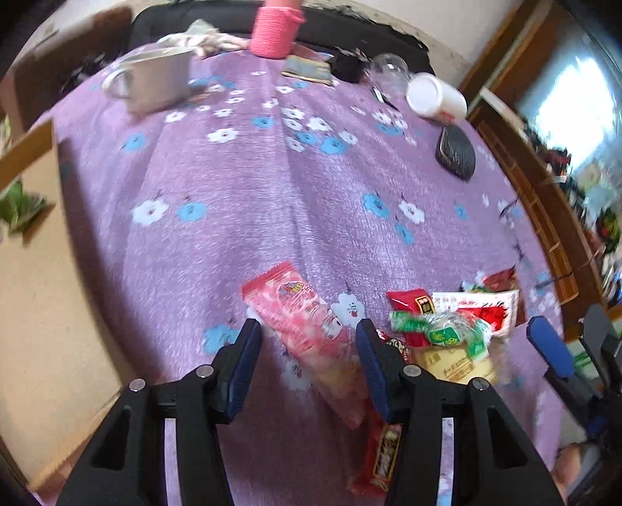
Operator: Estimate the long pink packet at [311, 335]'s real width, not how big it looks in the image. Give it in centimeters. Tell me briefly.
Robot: My estimate is 3.2 centimetres.
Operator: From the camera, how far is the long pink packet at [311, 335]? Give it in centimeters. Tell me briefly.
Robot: That's 12.4 centimetres.
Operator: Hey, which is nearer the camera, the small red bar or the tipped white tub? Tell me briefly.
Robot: The small red bar is in front.
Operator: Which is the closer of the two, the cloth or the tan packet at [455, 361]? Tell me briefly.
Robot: The tan packet is closer to the camera.
